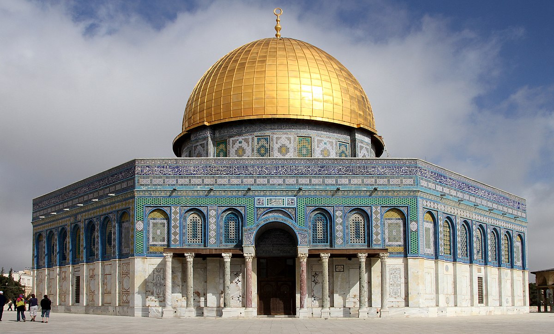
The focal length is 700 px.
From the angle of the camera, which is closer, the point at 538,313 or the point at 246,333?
the point at 246,333

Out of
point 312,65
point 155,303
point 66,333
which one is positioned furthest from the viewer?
point 312,65

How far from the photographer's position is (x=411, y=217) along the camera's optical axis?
28.7 m

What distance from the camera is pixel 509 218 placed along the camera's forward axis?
36188 millimetres

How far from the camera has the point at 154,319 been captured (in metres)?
26.8

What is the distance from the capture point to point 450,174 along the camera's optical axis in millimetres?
31109

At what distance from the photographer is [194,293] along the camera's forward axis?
28.5 meters

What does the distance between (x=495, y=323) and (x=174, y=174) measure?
13.8 m

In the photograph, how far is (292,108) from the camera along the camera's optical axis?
32906mm

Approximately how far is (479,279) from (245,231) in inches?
480

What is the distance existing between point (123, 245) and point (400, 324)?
1292 cm

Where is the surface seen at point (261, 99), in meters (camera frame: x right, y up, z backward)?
(-0.76, 3.19, -33.16)

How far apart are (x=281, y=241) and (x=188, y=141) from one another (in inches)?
359

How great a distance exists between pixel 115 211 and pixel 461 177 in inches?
614

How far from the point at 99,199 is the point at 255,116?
811 centimetres

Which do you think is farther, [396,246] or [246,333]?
[396,246]

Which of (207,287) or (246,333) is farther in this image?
(207,287)

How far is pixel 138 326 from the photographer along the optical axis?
20891mm

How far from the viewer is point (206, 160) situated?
29.2 m

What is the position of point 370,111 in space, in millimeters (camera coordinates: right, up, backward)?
(4811, 2853, -36125)

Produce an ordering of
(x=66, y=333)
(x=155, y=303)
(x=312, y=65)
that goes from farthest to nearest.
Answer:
(x=312, y=65) > (x=155, y=303) > (x=66, y=333)

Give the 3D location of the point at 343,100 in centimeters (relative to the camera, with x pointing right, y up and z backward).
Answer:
(324, 326, -3416)

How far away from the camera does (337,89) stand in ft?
112
